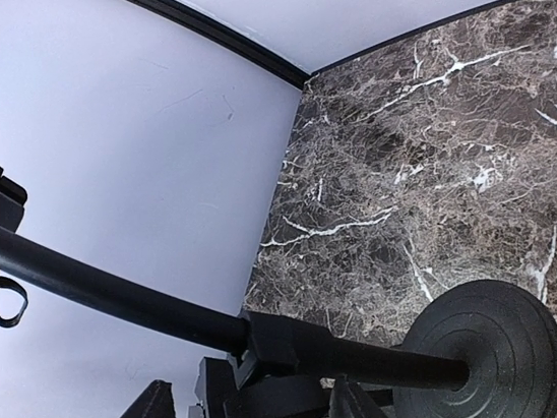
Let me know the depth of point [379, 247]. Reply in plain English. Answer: 16.0 in from the camera.
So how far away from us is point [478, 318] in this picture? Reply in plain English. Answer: Estimated at 6.4 in.
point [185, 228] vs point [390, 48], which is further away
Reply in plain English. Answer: It's point [185, 228].
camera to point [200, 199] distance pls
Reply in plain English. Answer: The camera is 24.3 in from point [200, 199].
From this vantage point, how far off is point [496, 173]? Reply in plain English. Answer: Roughly 12.1 in.
